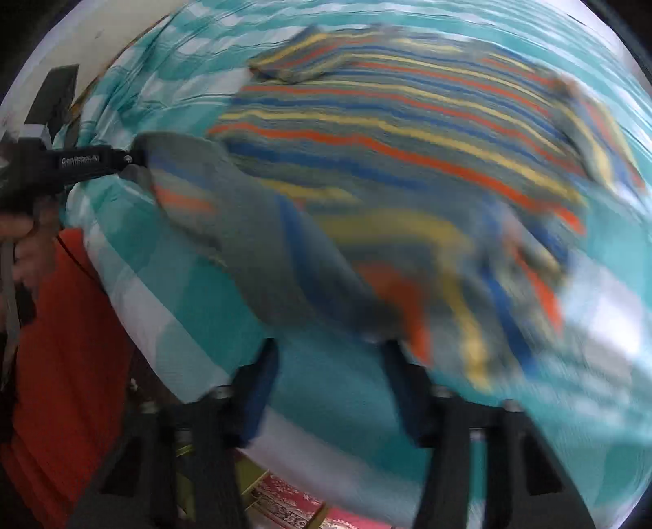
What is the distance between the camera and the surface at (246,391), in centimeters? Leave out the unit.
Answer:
8.0
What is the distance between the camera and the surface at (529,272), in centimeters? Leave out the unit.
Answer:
11.7
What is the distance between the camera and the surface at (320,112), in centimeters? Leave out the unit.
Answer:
20.2
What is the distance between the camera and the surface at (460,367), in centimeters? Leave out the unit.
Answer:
11.5
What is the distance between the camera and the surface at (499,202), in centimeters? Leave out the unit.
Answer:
13.7
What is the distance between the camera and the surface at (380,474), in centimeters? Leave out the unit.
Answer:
10.1
